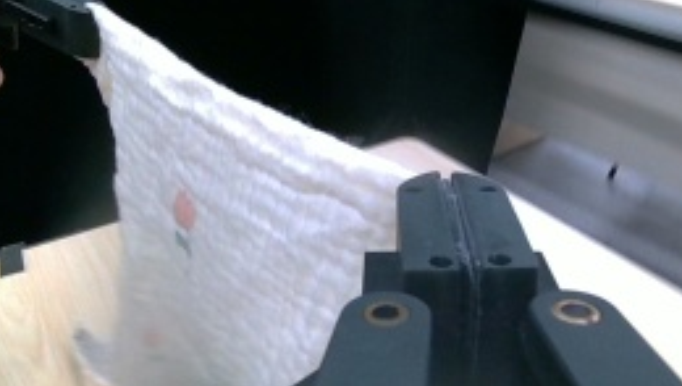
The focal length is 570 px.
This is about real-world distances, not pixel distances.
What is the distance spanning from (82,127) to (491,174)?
1.462 meters

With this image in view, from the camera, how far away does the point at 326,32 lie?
126.7cm

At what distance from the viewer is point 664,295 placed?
0.545 metres

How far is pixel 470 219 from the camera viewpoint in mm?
94

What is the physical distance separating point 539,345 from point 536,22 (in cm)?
191.4

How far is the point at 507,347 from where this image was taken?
0.080 meters

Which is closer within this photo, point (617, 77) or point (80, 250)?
point (80, 250)

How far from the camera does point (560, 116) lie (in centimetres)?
181.7

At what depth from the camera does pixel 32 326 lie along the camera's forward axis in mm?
519

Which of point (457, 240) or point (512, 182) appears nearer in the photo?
point (457, 240)

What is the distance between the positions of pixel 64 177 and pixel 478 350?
1169mm

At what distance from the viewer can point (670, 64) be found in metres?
1.458

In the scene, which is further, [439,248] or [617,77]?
[617,77]

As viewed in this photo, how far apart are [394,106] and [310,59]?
26.7 cm

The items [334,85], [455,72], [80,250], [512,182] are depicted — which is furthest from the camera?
[512,182]

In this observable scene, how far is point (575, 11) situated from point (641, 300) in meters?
1.038

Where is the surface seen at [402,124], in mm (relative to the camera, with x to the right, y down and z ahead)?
(162, -177, 1468)

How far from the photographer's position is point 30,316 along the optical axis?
1.739 ft

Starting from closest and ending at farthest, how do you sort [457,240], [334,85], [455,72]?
[457,240] < [334,85] < [455,72]

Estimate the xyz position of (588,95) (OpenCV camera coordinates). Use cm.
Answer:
(77.2, -30.2, 170.3)

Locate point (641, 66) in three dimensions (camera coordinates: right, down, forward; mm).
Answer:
(848, -356, 1528)

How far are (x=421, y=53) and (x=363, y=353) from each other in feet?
4.551

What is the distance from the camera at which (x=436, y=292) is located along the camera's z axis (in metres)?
0.081
